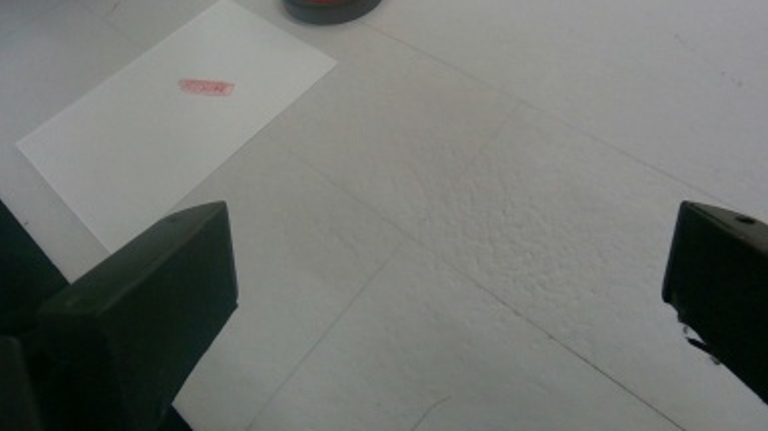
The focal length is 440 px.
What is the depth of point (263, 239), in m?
0.194
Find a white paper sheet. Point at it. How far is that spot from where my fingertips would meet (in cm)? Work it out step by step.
Where the fingertips would meet: at (442, 215), depth ≈ 11.2 cm
White paper sheet: at (123, 153), depth ≈ 22.5 cm
Ahead = object depth - fingertip depth = 22.5 - 11.2 = 11.3 cm
Right of the fingertips ≈ -15.7 cm
Down from the fingertips ≈ -2.5 cm
Straight-line distance = sqrt(ahead^2 + right^2 + down^2) = sqrt(11.3^2 + (-15.7)^2 + (-2.5)^2) = 19.5 cm
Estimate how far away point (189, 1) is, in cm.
28.5
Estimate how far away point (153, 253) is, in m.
0.069
